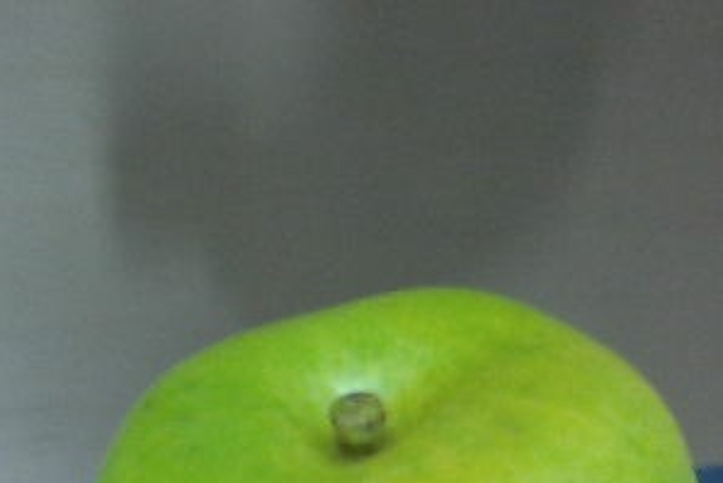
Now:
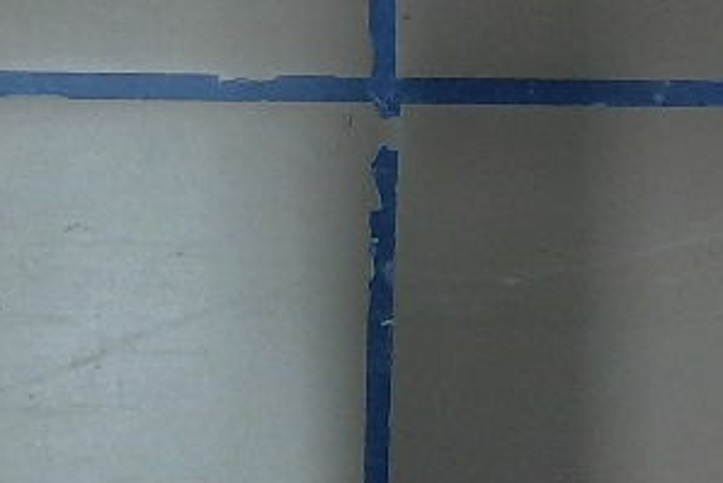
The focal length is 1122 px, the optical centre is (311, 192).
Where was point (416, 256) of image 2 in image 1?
out of view
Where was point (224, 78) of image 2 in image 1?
hidden
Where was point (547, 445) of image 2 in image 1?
out of view
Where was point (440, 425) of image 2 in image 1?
out of view
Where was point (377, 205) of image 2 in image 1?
out of view
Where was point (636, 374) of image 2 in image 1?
out of view
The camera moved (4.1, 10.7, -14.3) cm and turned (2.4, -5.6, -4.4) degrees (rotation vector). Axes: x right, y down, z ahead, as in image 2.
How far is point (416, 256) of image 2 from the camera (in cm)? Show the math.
In image 1: out of view, so can't triangulate
Depth by eye ~ 43.5 cm
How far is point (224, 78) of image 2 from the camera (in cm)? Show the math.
In image 1: hidden, so can't triangulate
Depth by eye ~ 42.3 cm
